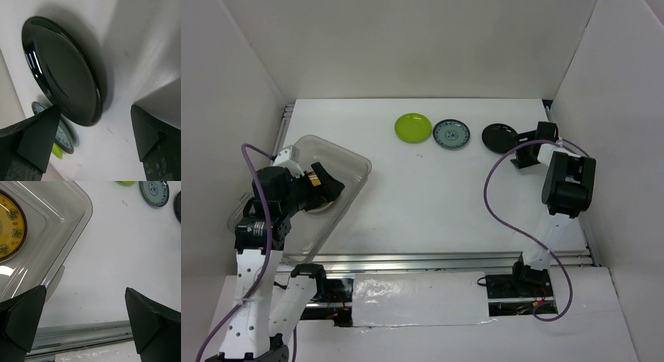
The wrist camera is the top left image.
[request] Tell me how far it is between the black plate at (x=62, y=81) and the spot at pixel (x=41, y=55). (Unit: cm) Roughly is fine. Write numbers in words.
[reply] Four centimetres
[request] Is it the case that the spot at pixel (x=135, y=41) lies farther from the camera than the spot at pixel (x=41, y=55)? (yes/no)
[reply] No
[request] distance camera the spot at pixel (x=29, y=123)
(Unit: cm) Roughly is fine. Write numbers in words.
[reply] Ten centimetres
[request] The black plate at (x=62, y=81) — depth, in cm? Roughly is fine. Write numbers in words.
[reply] Twenty-one centimetres
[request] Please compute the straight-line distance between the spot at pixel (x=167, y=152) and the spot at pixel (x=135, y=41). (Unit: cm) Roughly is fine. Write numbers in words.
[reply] Eight centimetres
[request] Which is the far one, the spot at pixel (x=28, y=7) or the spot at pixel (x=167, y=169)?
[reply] The spot at pixel (x=28, y=7)
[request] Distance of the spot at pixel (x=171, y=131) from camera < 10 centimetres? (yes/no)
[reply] Yes
